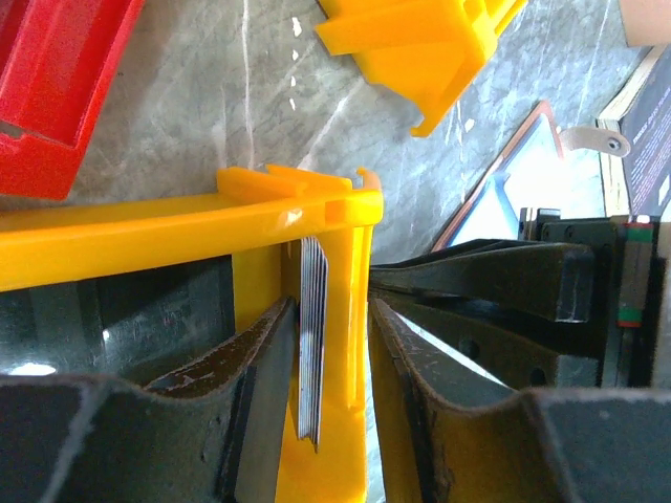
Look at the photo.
more remote of the spot at pixel [211, 345] and the spot at pixel [238, 394] = The spot at pixel [211, 345]
closer to viewer the spot at pixel [350, 118] vs the spot at pixel [481, 152] = The spot at pixel [350, 118]
camera range to the spot at pixel [163, 354] = 16.4 cm
depth reading for the spot at pixel [189, 96] = 15.2 cm
the spot at pixel [405, 457] depth value = 7.6 cm
straight-line distance the spot at pixel [211, 345] to the spot at pixel [189, 96] = 10.1 cm
